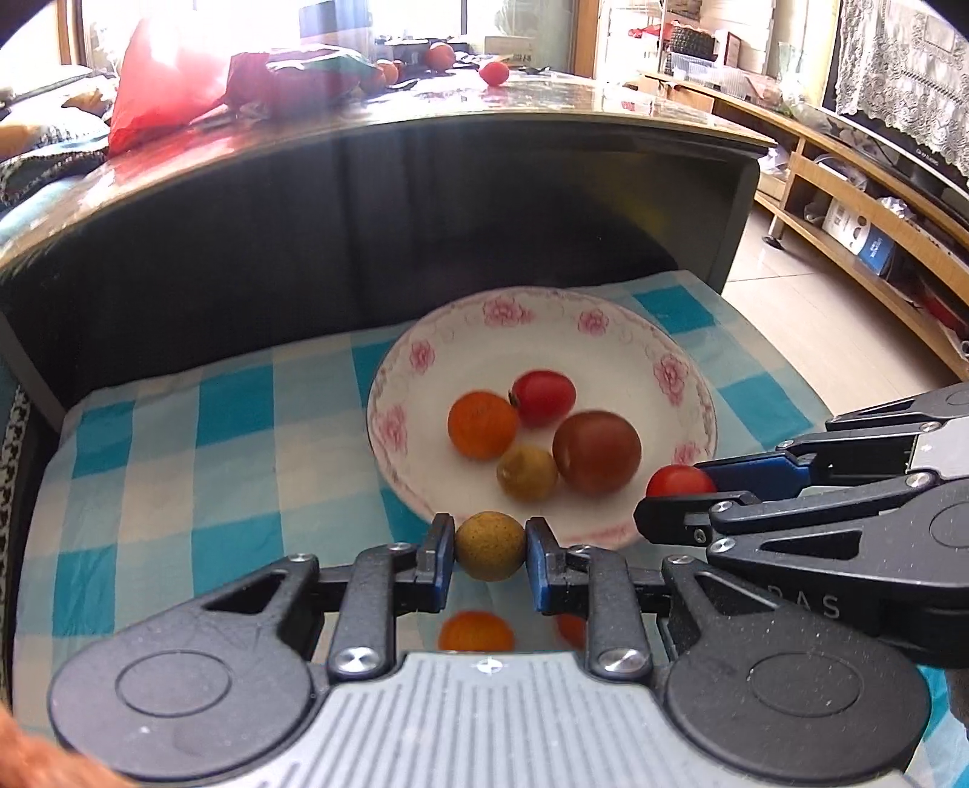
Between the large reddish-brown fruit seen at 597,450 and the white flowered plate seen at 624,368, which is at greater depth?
white flowered plate
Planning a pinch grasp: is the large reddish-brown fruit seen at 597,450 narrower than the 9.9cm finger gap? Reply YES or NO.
YES
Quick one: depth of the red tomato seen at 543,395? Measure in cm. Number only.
23.2
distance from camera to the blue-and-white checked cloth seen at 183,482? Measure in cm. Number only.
21.9
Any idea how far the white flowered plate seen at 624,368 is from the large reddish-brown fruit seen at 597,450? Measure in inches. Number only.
3.5
